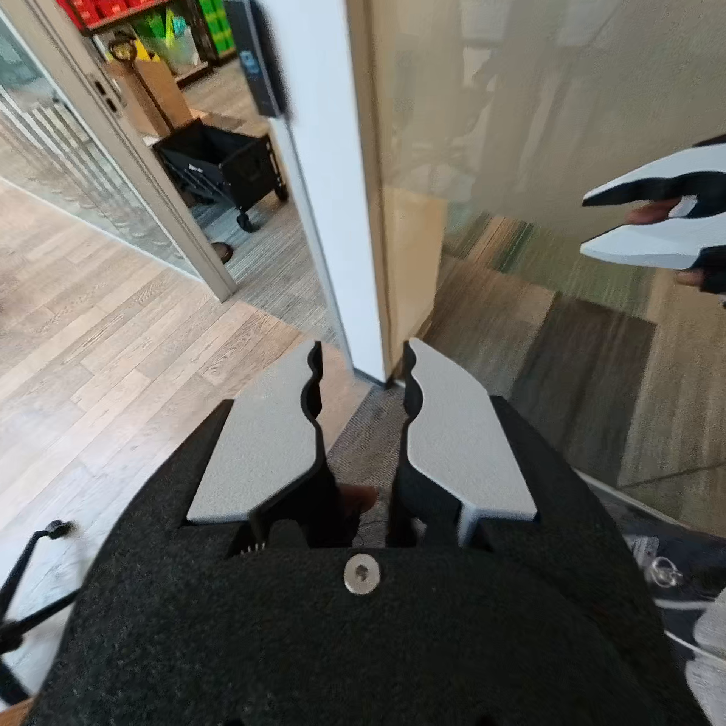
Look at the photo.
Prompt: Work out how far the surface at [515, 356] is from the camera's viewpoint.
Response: Roughly 145 centimeters from the viewpoint.

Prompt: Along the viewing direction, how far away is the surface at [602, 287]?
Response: It's about 159 centimeters away.

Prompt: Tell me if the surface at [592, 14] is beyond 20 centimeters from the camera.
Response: Yep.

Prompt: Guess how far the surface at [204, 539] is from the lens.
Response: Estimated at 6 centimeters.

